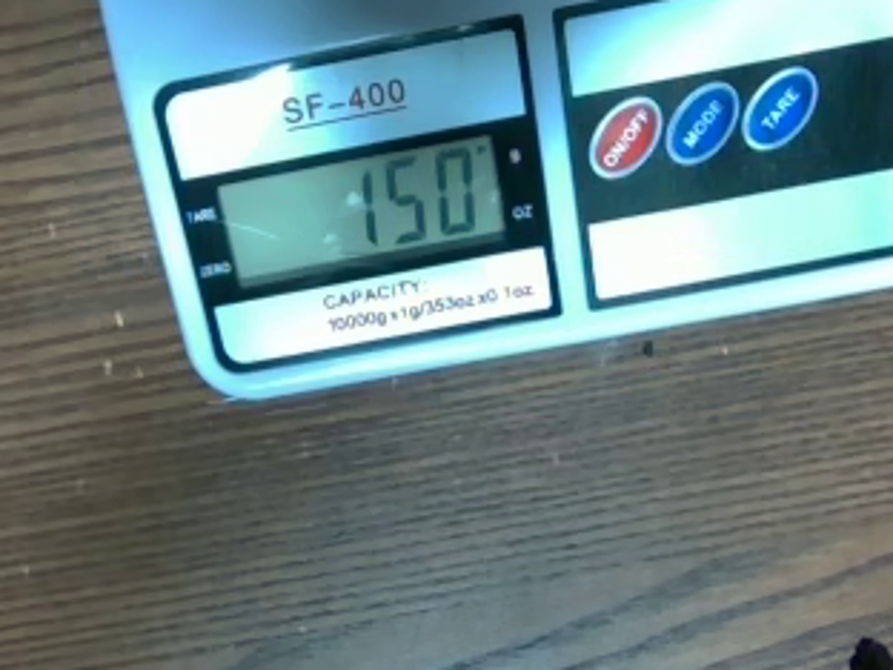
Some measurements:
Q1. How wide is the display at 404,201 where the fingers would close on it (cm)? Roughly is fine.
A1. 2 cm

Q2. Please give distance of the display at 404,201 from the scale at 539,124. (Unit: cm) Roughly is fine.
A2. 3 cm

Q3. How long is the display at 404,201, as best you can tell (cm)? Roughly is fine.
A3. 5 cm

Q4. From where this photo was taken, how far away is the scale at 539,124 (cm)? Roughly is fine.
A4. 17 cm

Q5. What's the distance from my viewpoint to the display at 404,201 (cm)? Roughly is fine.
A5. 18 cm

